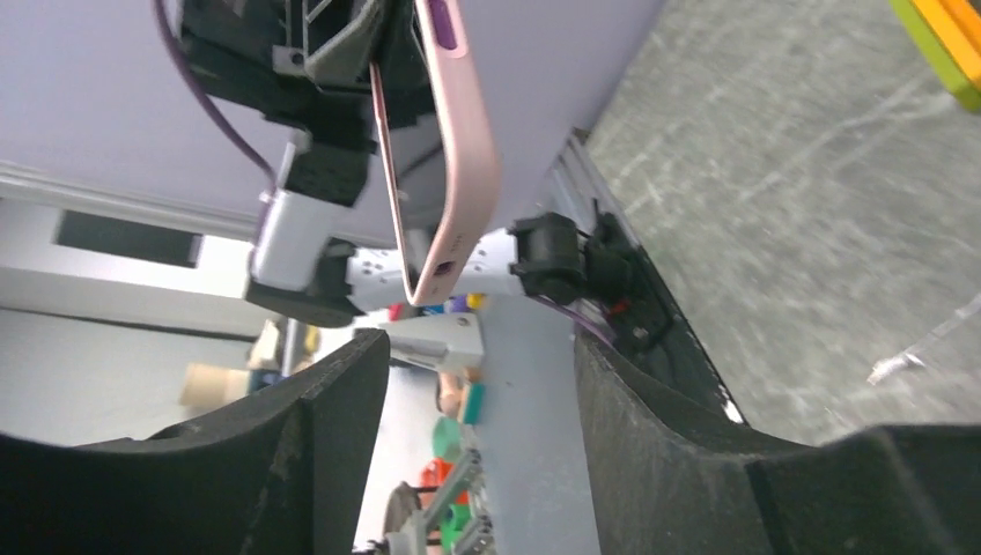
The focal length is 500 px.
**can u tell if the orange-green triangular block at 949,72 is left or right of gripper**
right

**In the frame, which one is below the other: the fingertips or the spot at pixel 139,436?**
the spot at pixel 139,436

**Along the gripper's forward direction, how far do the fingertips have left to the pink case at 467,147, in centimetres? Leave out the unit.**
1.1

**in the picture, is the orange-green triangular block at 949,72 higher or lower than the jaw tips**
higher

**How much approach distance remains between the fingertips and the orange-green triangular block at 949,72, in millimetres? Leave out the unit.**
215

